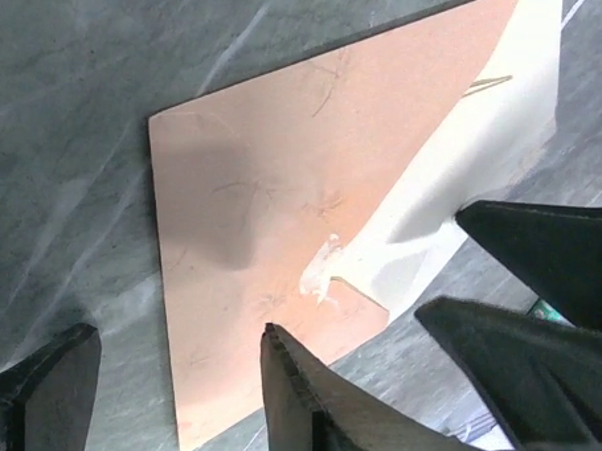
(1) What's the depth to the spot at pixel [408, 102]? In inches, please. Just the number.
Solution: 6.6
(2) So how far away from us is the spot at pixel [274, 290] in this picture? In inches, please. Just the number.
Solution: 7.4
(3) Based on this photo, what's the distance between the spot at pixel [466, 320] and the spot at pixel [121, 386]? In inches, please. Just the number.
Solution: 4.4
(4) What's the distance to the spot at pixel [466, 320] from the camera position? In inches, please. Just the number.
Solution: 7.5
(5) Let me know the depth of the spot at pixel [410, 377]. In inches, please. Just the number.
Solution: 15.1
(6) distance camera the spot at pixel [131, 262]
In inches, please. Just the number.
Solution: 5.4
(7) What's the distance to the spot at pixel [121, 386] from the camera position? In inches, please. Just the number.
Solution: 6.6
(8) Please determine how far apart the spot at pixel [476, 83] and the spot at pixel [410, 377] are. In inches, please. Just the number.
Solution: 9.6
